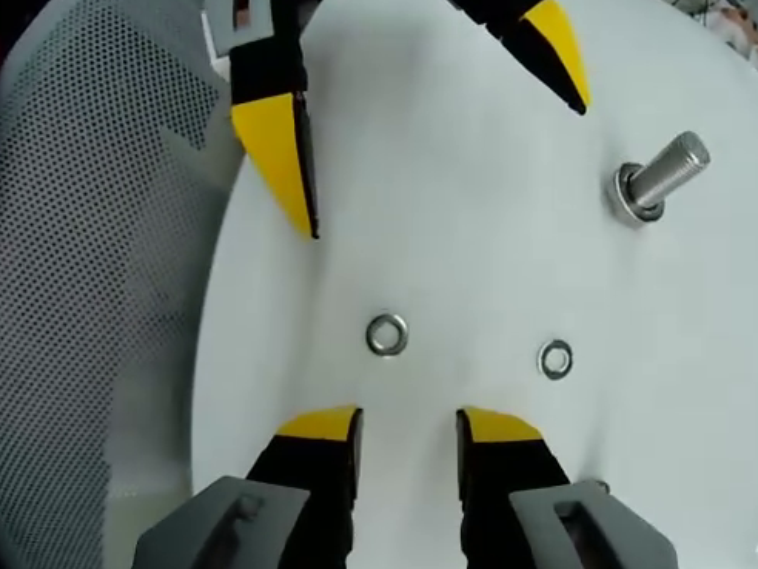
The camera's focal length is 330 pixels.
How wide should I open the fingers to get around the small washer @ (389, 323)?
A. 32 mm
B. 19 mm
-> B.
